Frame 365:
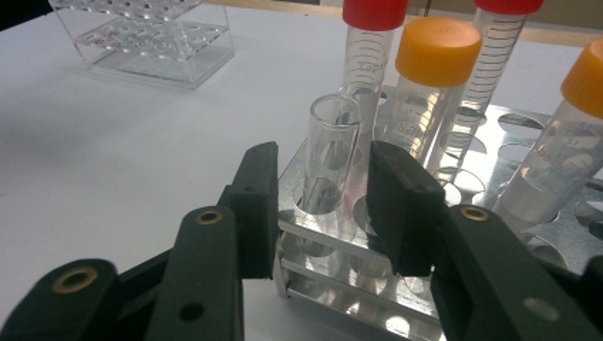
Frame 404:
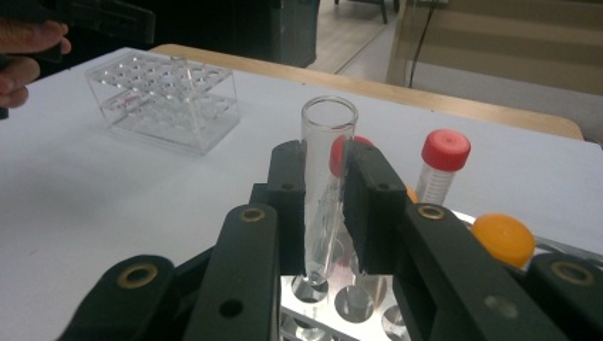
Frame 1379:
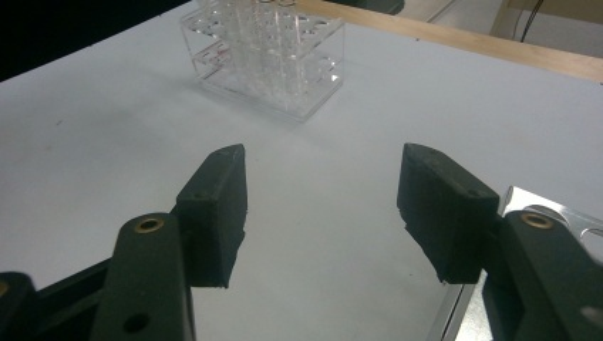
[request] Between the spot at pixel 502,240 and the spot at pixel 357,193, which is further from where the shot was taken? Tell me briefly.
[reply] Farther: the spot at pixel 357,193
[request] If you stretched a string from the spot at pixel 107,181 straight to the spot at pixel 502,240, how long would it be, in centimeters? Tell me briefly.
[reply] Around 29.8 cm.
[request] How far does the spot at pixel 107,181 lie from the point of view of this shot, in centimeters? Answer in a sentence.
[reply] It's about 27.3 cm away.
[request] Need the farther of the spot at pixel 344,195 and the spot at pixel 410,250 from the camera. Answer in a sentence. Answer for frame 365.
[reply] The spot at pixel 344,195 is further away.
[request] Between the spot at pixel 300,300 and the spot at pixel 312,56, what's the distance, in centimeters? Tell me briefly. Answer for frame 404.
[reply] Roughly 219.9 cm.
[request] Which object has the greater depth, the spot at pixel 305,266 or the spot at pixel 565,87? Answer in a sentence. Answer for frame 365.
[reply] The spot at pixel 305,266 is further away.
